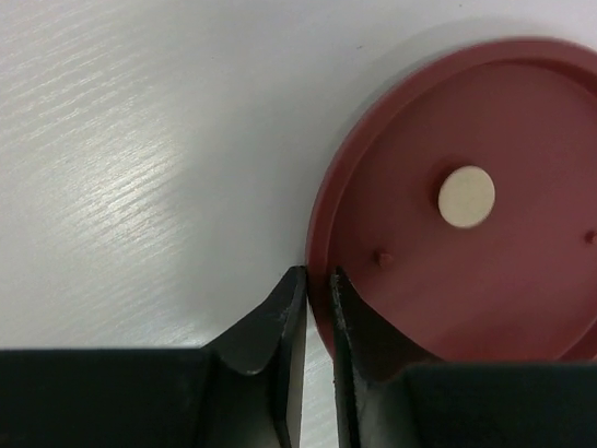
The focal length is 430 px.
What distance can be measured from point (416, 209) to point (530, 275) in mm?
57

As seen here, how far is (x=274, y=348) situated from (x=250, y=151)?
75mm

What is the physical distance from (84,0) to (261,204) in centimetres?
7.8

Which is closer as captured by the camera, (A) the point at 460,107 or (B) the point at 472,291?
(A) the point at 460,107

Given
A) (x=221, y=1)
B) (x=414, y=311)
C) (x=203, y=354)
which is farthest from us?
(x=414, y=311)

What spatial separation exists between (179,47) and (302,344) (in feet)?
0.31

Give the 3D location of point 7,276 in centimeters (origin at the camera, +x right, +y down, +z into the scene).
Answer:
(-9.0, 1.6, 13.4)

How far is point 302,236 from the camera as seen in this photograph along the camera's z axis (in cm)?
14.7

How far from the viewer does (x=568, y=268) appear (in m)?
0.16

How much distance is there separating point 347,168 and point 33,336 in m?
0.11

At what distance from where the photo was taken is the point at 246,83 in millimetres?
134

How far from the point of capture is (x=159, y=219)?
0.453 ft

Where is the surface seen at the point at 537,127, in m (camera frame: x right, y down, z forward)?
(0.082, -0.033, 0.143)

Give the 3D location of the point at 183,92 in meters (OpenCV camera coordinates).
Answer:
(-0.035, -0.040, 0.131)

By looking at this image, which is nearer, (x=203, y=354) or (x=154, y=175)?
(x=203, y=354)

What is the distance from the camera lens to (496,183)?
14.7cm

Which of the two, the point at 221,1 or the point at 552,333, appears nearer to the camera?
the point at 221,1

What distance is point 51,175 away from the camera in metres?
0.13

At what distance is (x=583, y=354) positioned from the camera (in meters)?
0.17

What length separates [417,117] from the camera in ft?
0.44

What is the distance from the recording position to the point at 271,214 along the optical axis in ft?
0.47

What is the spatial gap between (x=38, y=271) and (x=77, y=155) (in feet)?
0.13

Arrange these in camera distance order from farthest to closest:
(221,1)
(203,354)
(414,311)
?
(414,311) > (221,1) > (203,354)
